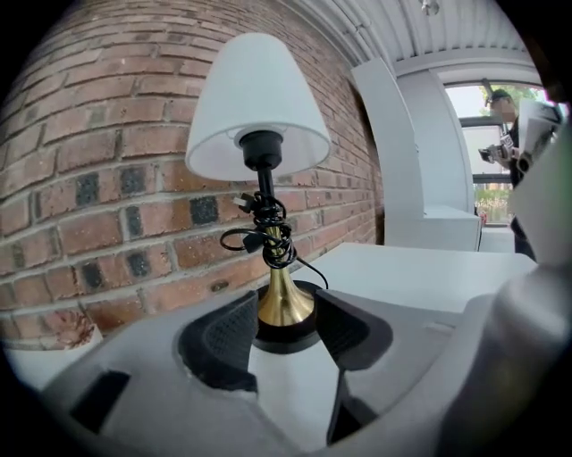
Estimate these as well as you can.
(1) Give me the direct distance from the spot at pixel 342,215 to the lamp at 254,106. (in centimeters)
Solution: 47.8cm
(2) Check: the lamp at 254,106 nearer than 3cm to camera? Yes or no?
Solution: no
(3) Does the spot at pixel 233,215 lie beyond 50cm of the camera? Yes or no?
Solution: no
